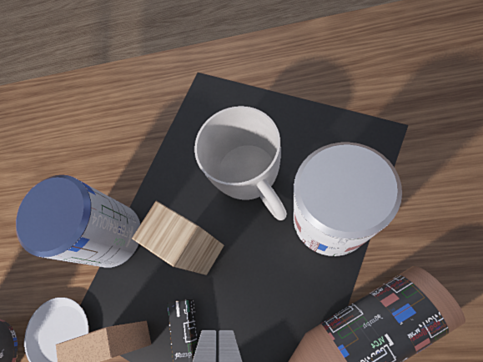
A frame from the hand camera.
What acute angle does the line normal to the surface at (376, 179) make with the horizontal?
About 90 deg

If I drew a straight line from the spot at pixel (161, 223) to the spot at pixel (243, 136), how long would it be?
About 6.0 inches

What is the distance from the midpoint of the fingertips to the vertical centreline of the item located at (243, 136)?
About 6.1 inches

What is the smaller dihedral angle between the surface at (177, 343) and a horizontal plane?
About 0 deg

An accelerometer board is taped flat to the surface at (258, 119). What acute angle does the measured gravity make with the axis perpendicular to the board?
About 89 deg

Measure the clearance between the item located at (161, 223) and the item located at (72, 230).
About 1.7 inches

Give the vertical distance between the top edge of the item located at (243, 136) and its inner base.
About 2.8 inches

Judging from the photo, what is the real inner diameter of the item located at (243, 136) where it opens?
About 3.0 inches

